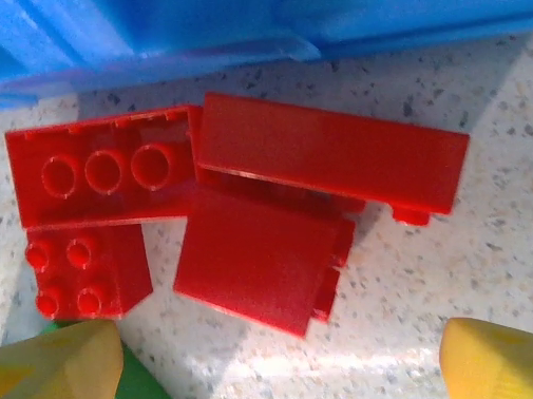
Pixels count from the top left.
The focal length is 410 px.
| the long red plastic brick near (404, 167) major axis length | 6.2 centimetres |
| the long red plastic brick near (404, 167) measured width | 1.9 centimetres |
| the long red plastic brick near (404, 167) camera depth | 9.5 centimetres |
